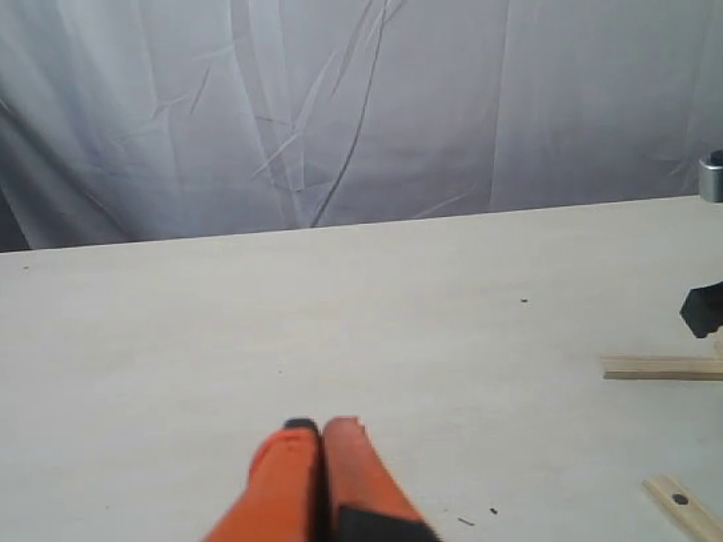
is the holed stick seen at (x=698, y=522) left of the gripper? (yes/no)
no

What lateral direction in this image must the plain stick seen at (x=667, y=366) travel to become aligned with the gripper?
left

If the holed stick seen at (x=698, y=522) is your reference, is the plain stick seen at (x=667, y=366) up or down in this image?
up

